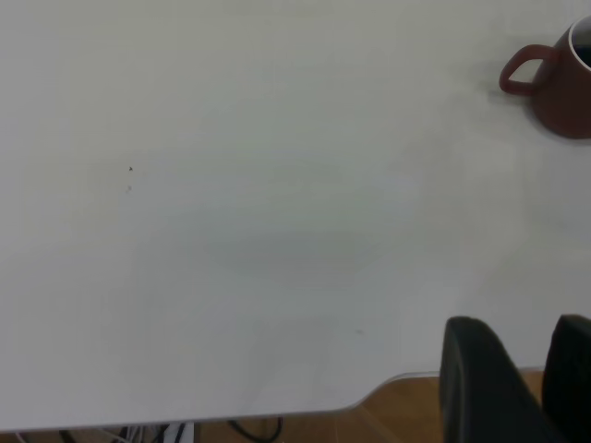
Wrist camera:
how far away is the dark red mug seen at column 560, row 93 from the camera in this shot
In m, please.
From the look of it, the dark red mug seen at column 560, row 93 is 0.525 m from the camera.
